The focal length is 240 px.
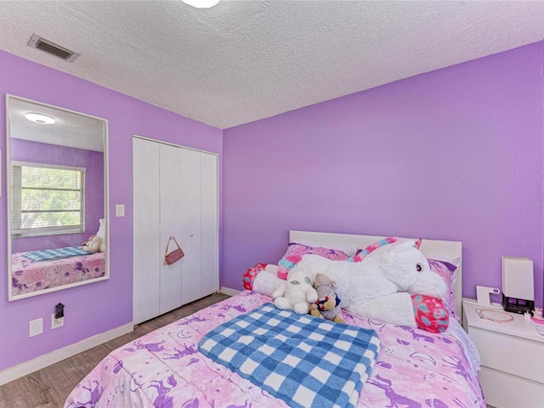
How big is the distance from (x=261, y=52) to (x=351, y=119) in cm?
114

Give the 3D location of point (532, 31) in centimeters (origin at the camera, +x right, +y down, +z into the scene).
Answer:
(164, -109, 162)

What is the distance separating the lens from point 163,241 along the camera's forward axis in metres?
2.70

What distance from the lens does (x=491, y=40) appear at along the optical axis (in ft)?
5.57

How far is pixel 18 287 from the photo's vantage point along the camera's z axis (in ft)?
5.56

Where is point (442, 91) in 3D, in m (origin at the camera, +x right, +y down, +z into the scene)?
(1.36, -0.91, 2.03)

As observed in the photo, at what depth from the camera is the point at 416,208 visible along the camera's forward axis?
2132 millimetres

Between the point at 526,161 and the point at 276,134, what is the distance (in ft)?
7.09

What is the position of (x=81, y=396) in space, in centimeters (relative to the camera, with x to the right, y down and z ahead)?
(-91, 92, 111)

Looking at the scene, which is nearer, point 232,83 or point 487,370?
point 487,370

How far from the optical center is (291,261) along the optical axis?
2149 mm

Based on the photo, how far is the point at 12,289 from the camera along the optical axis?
5.46 feet

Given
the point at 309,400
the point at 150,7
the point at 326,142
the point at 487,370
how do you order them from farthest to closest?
the point at 326,142 > the point at 487,370 > the point at 150,7 > the point at 309,400

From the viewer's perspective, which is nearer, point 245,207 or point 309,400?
point 309,400

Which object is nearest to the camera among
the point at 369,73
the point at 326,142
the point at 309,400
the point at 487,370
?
the point at 309,400

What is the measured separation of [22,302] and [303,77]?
9.31 feet

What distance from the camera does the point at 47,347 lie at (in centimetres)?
183

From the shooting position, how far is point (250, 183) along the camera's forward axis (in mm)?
3207

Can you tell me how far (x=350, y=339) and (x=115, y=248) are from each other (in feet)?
7.15

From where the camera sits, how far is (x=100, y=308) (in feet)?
7.04

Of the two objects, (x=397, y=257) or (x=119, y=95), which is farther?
(x=119, y=95)

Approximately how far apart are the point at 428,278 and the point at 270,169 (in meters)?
1.96

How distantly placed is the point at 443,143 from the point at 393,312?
1406mm
